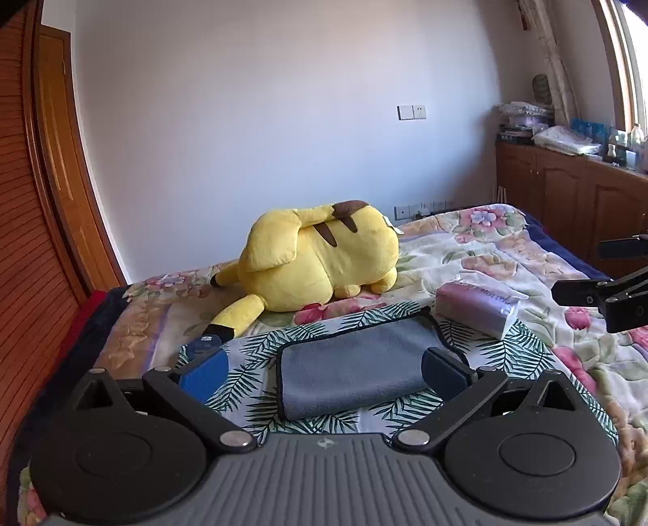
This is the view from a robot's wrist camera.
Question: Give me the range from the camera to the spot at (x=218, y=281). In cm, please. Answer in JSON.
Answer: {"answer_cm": 76.9}

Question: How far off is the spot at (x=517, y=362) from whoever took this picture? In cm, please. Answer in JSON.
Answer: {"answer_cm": 39.4}

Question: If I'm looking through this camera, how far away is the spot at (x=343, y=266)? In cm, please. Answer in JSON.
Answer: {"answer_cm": 64.6}

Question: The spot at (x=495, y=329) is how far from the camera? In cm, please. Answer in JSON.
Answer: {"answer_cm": 44.5}

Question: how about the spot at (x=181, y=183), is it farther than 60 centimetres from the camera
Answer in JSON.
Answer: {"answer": true}

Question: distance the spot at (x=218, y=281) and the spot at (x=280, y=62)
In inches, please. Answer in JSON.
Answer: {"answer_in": 45.7}

